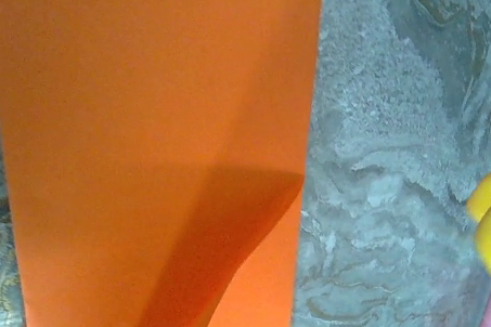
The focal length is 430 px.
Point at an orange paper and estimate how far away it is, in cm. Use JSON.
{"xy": [153, 63], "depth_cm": 11.6}
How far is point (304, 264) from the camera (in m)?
0.18
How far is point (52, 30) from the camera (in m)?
0.10
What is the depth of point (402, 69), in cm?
17.9
